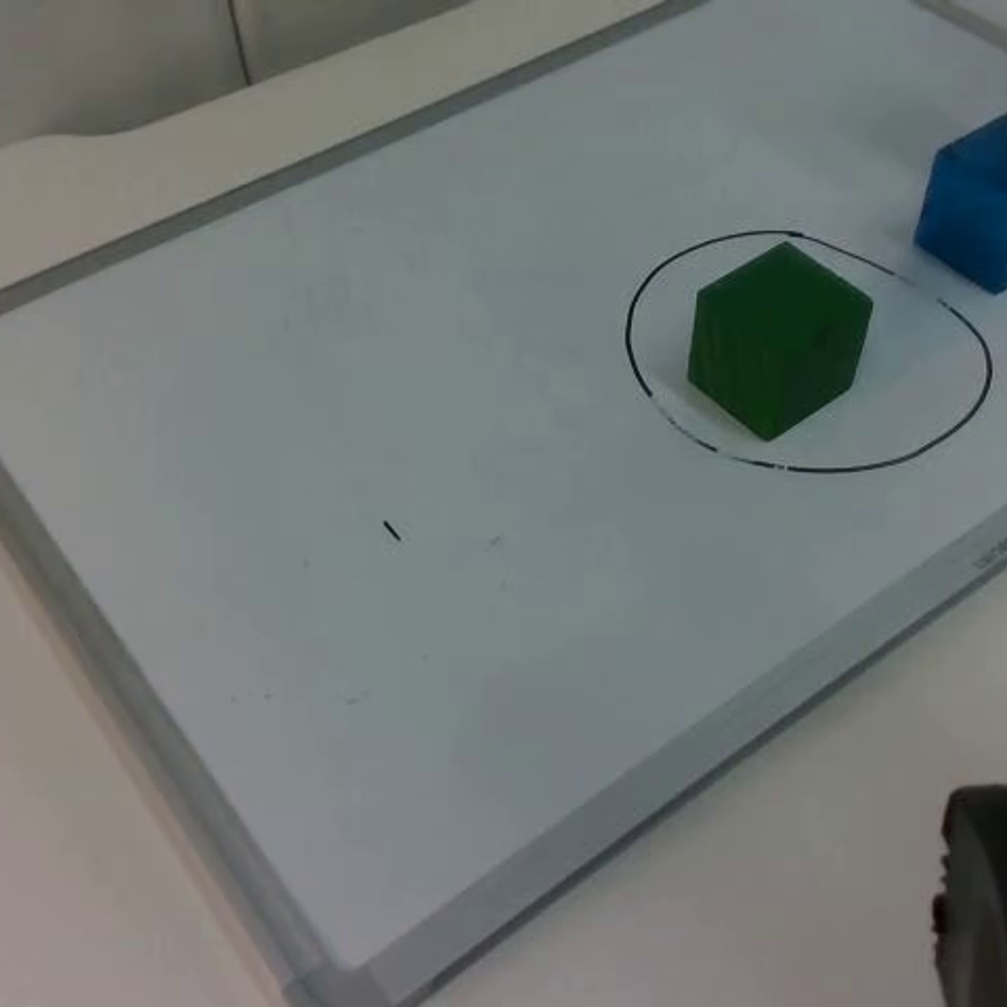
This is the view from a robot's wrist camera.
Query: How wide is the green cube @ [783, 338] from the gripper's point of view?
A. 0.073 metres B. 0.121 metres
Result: A.
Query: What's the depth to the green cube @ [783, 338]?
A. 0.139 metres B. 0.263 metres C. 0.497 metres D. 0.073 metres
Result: C.
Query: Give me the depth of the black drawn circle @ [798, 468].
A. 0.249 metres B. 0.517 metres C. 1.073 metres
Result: B.
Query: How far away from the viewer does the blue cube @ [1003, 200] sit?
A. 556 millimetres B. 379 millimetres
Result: A.
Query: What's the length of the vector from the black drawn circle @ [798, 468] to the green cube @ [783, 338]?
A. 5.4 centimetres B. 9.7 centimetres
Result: A.
